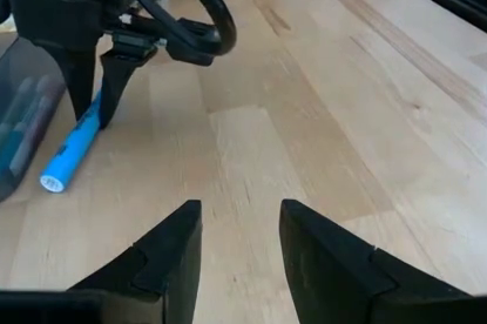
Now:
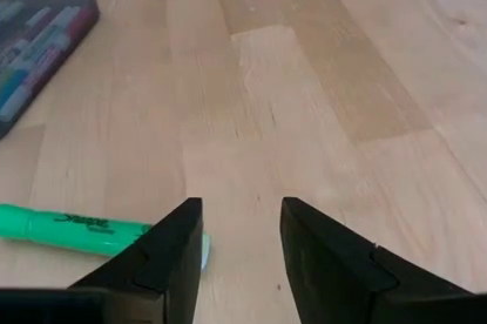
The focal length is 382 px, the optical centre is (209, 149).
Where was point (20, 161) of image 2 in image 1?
[1, 239]
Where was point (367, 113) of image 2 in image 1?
[335, 193]
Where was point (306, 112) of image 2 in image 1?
[279, 191]
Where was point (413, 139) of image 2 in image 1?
[377, 219]
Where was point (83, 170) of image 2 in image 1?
[64, 249]
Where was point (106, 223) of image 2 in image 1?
hidden
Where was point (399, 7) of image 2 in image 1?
[362, 91]
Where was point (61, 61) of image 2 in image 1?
[47, 137]
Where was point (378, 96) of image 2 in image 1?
[344, 177]
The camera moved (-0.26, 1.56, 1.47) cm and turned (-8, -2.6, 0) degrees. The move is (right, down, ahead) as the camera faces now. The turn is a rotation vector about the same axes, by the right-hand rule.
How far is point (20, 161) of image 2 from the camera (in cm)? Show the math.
Same point in image 1: (1, 239)
Lens distortion: small
Corrected for the turn = (1, 239) rotated by (8, 2.6, 0) degrees = (27, 183)
Disparity in y = 183 - 161 = 22 px
Pixels from centre = 183 - 149 = 34 px
Depth = (focal length * move down - pixels from centre * move ahead) / disparity = (382 * 1.56 - 34 * 1.47) / 22 = (595.92 - 49.98) / 22 = 545.94 / 22 = 24.8 cm
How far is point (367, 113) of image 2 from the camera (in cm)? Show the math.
Same point in image 1: (335, 193)
Lens distortion: small
Corrected for the turn = (335, 193) rotated by (8, 2.6, 0) degrees = (354, 140)
Disparity in y = 140 - 113 = 27 px
Pixels from centre = 140 - 149 = -9 px
Depth = (focal length * move down - pixels from centre * move ahead) / disparity = (382 * 1.56 - (-9) * 1.47) / 27 = (595.92 - (-13.23)) / 27 = 609.15 / 27 = 22.6 cm
